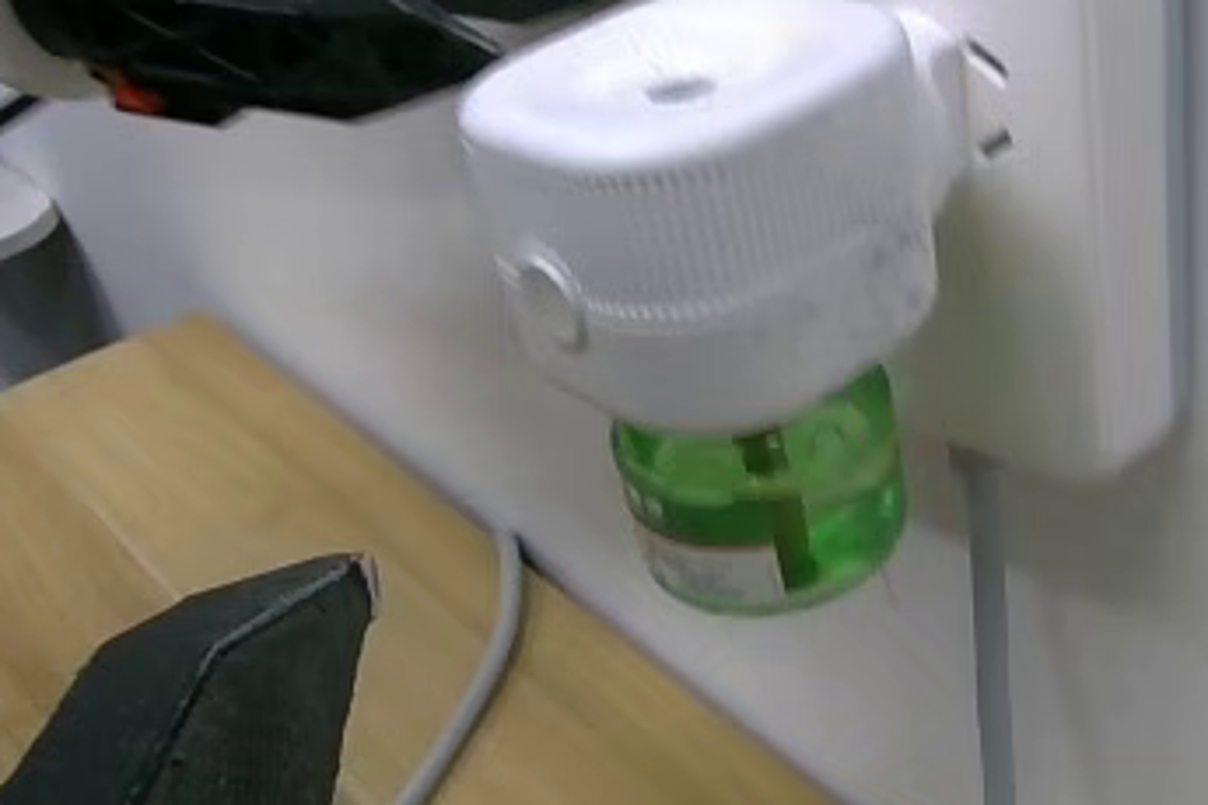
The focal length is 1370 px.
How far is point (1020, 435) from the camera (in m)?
0.239
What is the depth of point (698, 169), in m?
0.165
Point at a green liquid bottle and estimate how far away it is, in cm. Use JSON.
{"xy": [768, 519], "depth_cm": 20.2}
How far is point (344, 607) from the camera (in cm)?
9.8
